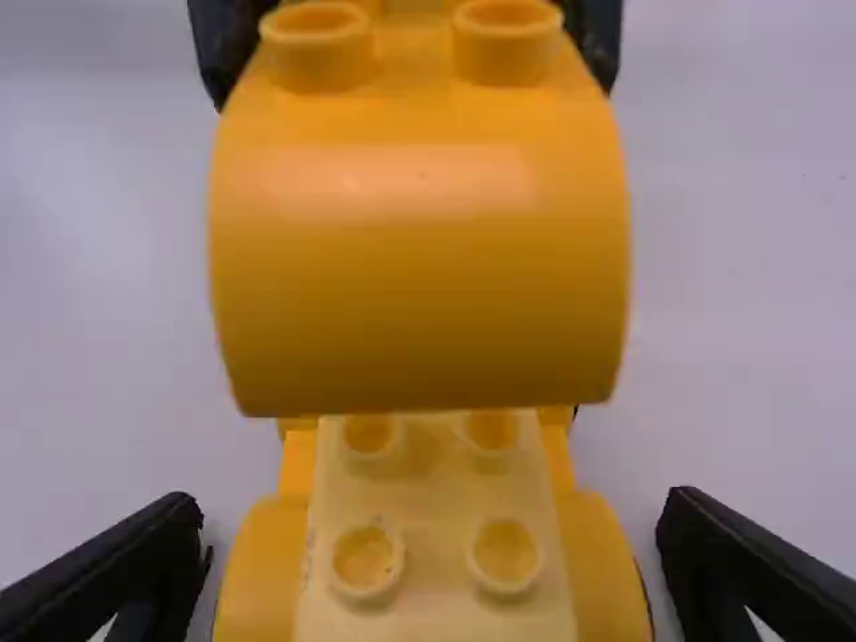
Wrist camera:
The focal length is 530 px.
the 3d offset from hand to the yellow rounded block located at 421,268 in hand frame Move the gripper 0.001m to the left, 0.059m up and 0.031m back.
